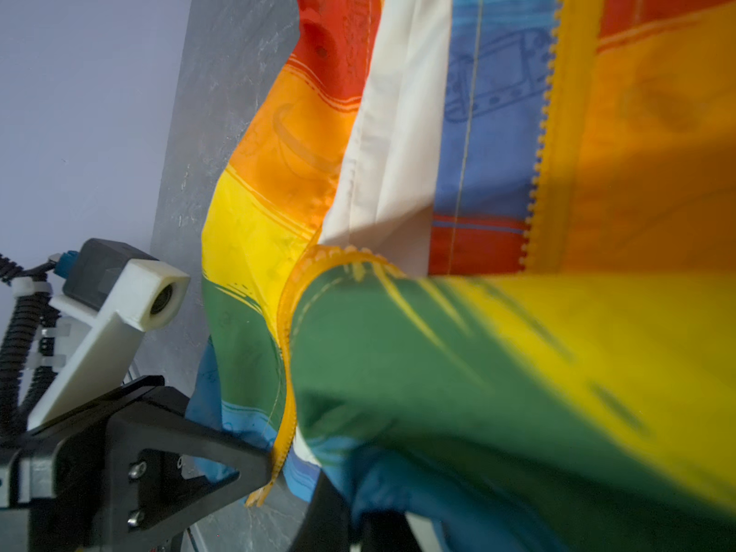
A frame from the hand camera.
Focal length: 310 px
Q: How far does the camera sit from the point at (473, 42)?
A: 7.9 cm
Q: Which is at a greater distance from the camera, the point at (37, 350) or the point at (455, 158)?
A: the point at (37, 350)
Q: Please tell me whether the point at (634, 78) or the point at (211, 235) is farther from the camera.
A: the point at (211, 235)
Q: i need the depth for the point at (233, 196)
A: 16.4 cm
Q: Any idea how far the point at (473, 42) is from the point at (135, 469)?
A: 20.9 cm
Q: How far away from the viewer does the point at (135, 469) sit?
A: 14.5 cm
